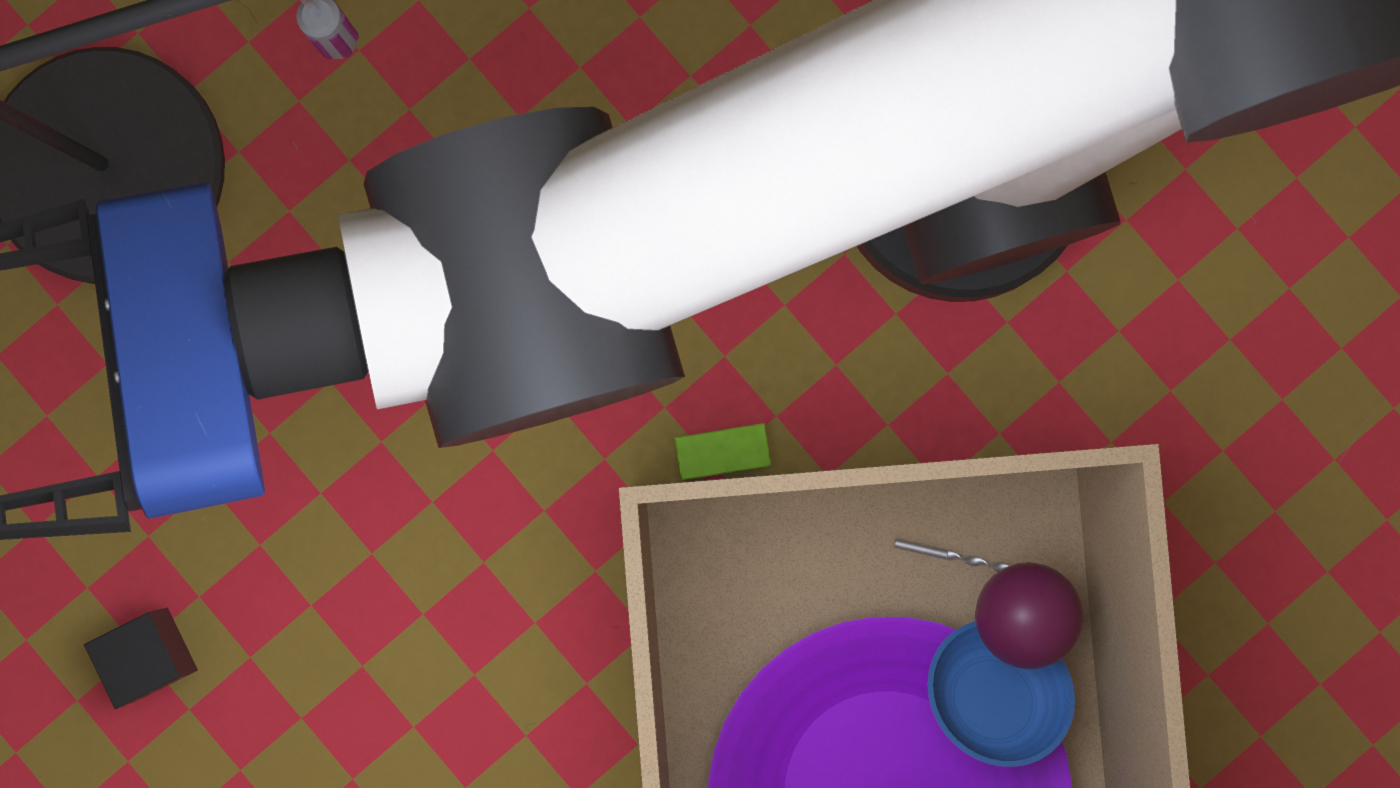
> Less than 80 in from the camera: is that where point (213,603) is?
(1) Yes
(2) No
(1) Yes
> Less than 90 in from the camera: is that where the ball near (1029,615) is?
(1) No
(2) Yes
(2) Yes
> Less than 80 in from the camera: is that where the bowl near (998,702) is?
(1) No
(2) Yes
(2) Yes
